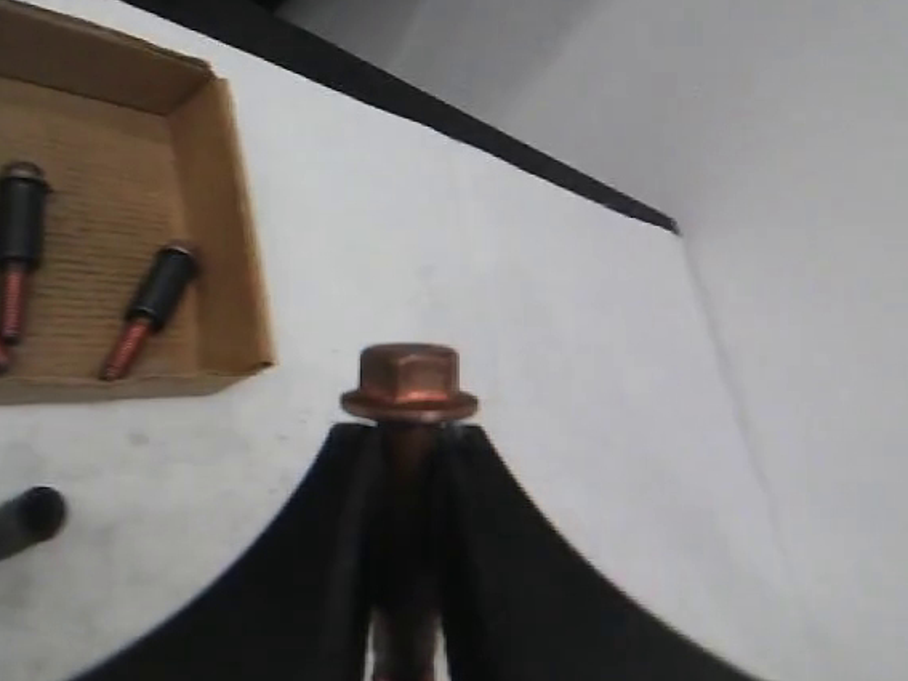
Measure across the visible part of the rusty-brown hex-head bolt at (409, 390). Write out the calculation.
True size ≈ 1.1 cm
Endpoints: (409, 343), (409, 422)
Size in pixels = 422 - 343 = 79 px
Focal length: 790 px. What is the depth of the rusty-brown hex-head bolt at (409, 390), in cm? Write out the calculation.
Distance from the camera = focal length * true size / size in pixels = 790 * 1.1 / 79 = 11.0 cm
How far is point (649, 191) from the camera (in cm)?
90.8
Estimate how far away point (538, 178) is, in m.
0.681
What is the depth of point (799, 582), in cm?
72.1
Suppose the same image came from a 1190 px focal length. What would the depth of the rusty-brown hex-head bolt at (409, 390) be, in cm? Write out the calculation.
Distance from the camera = focal length * true size / size in pixels = 1190 * 1.1 / 79 = 16.6 cm
